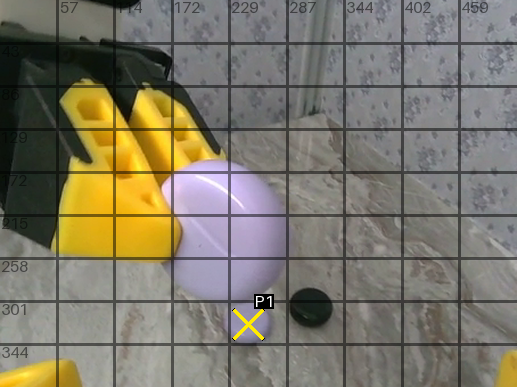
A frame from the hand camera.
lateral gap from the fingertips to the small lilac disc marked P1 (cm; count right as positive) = -3.7
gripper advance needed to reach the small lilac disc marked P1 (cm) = 30.6
